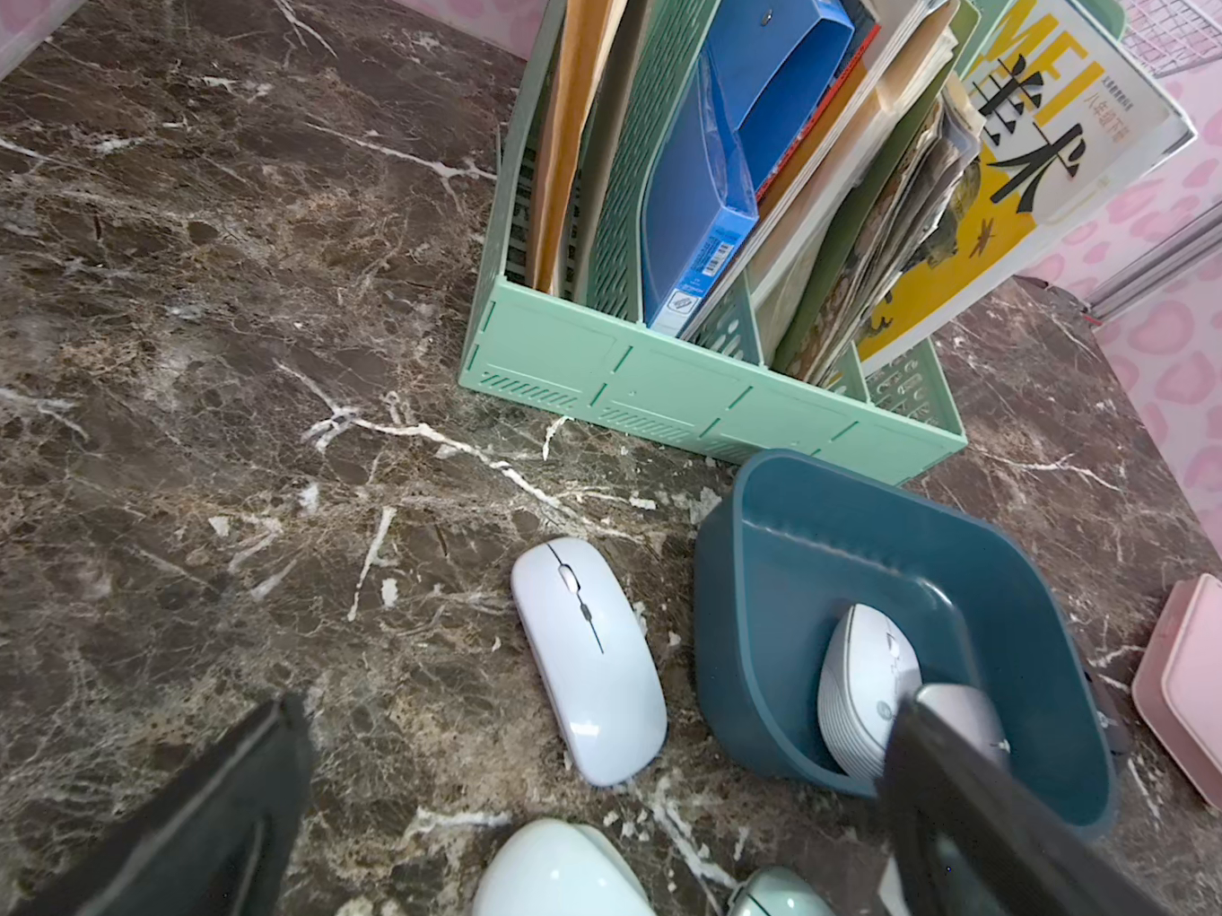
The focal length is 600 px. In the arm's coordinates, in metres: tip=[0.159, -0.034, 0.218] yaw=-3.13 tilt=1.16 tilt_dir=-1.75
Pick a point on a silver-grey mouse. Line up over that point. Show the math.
Silver-grey mouse: pixel (781, 886)
Where the gripper would land: (388, 826)
Gap right in the picture ≈ 0.183 m
Gap up in the picture ≈ -0.020 m
Picture right, in the arm's axes = (cos(yaw), sin(yaw)) = (cos(-3.13), sin(-3.13)) = (-1.000, -0.012)
Picture up, in the arm's axes = (-sin(yaw), cos(yaw)) = (0.012, -1.000)
Move = gap right × picture right + gap up × picture up = 0.183 × (-1.000, -0.012) + (-0.020) × (0.012, -1.000) = (-0.183, 0.018) m
Goal = tip + move = (0.159, -0.034) + (-0.183, 0.018) = (-0.024, -0.016) m
Distance to move = √((-0.183)² + 0.018²) = 0.184 m
Already lined up (within 0.02 m)? 0.184 ≥ 0.02, so no
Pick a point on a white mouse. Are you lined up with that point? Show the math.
White mouse: pixel (577, 617)
Where the gripper would land: (388, 826)
Gap right in the picture ≈ 0.072 m
Gap up in the picture ≈ 0.080 m
Picture right, in the arm's axes = (cos(yaw), sin(yaw)) = (cos(-3.13), sin(-3.13)) = (-1.000, -0.012)
Picture up, in the arm's axes = (-sin(yaw), cos(yaw)) = (0.012, -1.000)
Move = gap right × picture right + gap up × picture up = 0.072 × (-1.000, -0.012) + 0.080 × (0.012, -1.000) = (-0.071, -0.081) m
Goal = tip + move = (0.159, -0.034) + (-0.071, -0.081) = (0.088, -0.115) m
Distance to move = √((-0.071)² + (-0.081)²) = 0.108 m
Lined up (within 0.02 m)? 0.108 ≥ 0.02, so no
